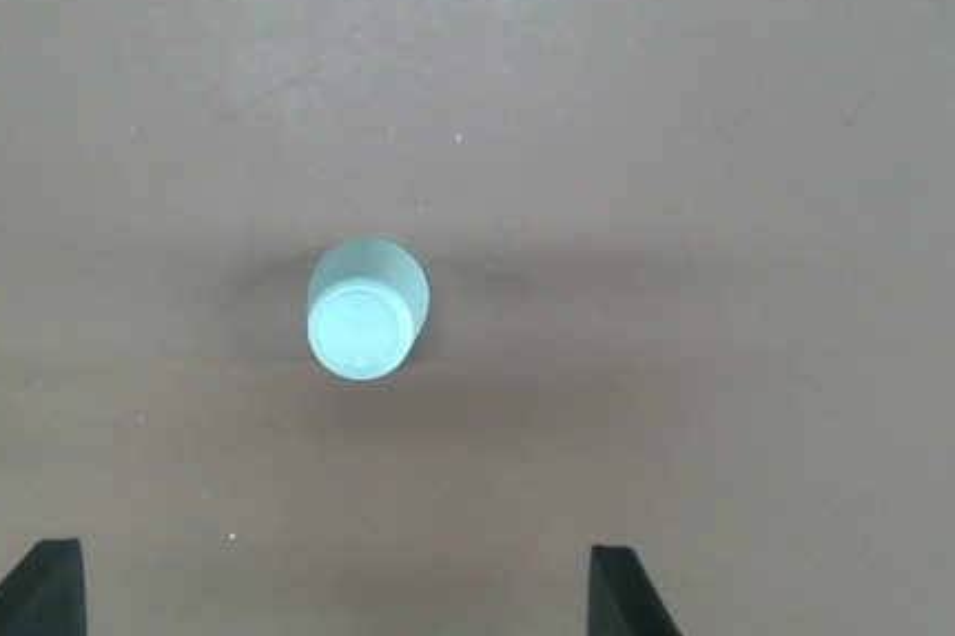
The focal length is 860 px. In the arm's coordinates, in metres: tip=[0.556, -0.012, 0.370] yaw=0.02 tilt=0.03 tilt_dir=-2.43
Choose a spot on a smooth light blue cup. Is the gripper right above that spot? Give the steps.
Smooth light blue cup: pixel (368, 293)
Where the gripper would land: (390, 293)
Gap right in the picture ≈ -0.011 m
Gap up in the picture ≈ 0.000 m
Picture right, in the arm's axes = (cos(yaw), sin(yaw)) = (cos(0.02), sin(0.02)) = (1.000, 0.020)
Picture up, in the arm's axes = (-sin(yaw), cos(yaw)) = (-0.020, 1.000)
Move = gap right × picture right + gap up × picture up = -0.011 × (1.000, 0.020) + 0.000 × (-0.020, 1.000) = (-0.011, 0.000) m
Goal = tip + move = (0.556, -0.012) + (-0.011, 0.000) = (0.545, -0.012) m
Length of the move = √((-0.011)² + 0.000²) = 0.011 m
Lined up (within 0.02 m)? 0.011 < 0.02, so yes
